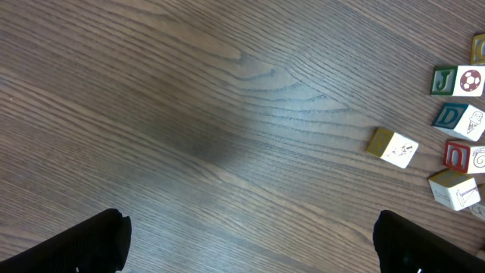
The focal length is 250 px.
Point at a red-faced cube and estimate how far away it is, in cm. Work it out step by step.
Location: (464, 152)
Edges: (464, 141), (464, 172)
Apparent span = 172 - 141 = 31 px
Physical span ≈ 3.4 cm
Depth = focal length × physical span / apparent span = 250 × 3.4 / 31 = 27.4 cm
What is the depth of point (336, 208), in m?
0.29
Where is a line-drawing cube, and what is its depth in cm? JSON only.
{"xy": [458, 122], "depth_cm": 25.0}
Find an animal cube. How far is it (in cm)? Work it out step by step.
Location: (391, 146)
Edges: (386, 160), (398, 134)
Apparent span = √((398 - 386)² + (160 - 134)²) = 29 px
Physical span ≈ 2.8 cm
Depth = focal length × physical span / apparent span = 250 × 2.8 / 29 = 24.1 cm
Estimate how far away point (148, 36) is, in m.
0.25
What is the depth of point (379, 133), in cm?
27.0
